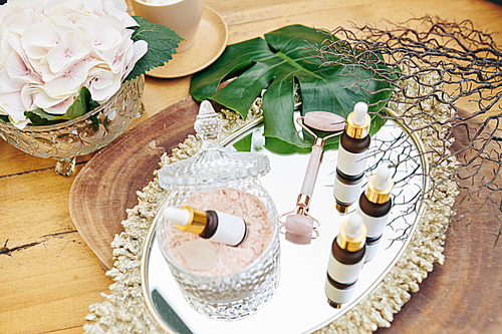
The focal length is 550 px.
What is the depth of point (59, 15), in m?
0.510
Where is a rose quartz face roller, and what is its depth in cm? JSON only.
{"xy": [300, 214], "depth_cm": 51.1}
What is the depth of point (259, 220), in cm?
44.9
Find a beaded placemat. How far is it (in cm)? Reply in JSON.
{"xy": [351, 321], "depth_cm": 43.6}
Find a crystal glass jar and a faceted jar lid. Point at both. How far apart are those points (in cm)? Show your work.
Crystal glass jar: at (218, 178), depth ≈ 41.1 cm
Faceted jar lid: at (212, 160), depth ≈ 44.1 cm
Gap in the image plane ≈ 1.5 cm
Depth gap = 44.1 − 41.1 = 3.0 cm
Total distance = √(gap in the image plane² + depth gap²) = √(1.5² + 3.0²) = 3.4 cm
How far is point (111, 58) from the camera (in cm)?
51.1
